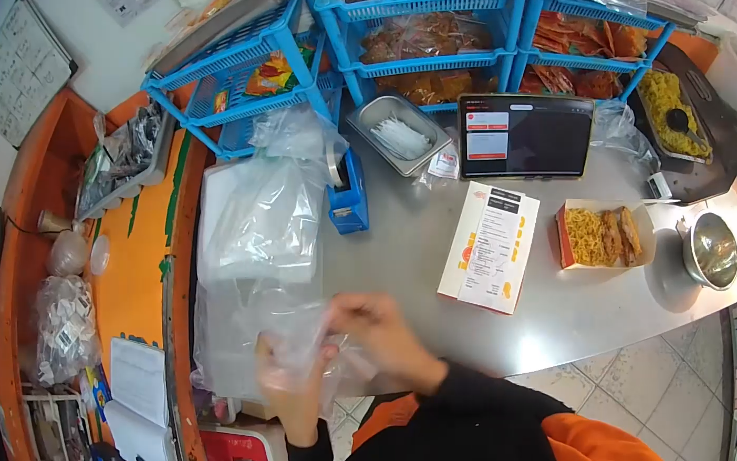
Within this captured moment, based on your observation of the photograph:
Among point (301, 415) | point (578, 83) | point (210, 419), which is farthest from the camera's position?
point (210, 419)

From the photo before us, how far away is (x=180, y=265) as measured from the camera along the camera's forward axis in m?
0.717

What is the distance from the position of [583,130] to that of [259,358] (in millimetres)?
626

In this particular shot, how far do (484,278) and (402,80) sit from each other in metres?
0.465

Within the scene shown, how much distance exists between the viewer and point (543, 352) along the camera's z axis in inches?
19.32

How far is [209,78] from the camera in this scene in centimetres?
60.0

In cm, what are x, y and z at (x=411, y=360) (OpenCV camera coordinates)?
(3.9, 12.4, 28.9)

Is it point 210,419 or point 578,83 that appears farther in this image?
point 210,419

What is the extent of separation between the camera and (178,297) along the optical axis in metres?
0.692

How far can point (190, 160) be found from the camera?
0.788m

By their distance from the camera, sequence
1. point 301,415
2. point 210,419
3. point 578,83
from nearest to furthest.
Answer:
1. point 301,415
2. point 578,83
3. point 210,419

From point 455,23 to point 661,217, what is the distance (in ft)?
1.887

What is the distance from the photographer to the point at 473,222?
0.430m

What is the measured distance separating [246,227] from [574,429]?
59.3 cm

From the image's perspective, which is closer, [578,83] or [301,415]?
[301,415]

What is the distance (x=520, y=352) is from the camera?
50.8cm

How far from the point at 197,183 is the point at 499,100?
0.768 m

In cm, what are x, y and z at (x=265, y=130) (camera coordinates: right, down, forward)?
(-21.7, -20.7, 62.7)

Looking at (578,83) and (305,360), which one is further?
(578,83)

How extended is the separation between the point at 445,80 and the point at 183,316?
82.8 centimetres

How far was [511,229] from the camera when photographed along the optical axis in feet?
1.358

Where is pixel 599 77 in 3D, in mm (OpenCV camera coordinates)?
(506, -369, 538)

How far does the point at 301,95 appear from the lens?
20.54 inches
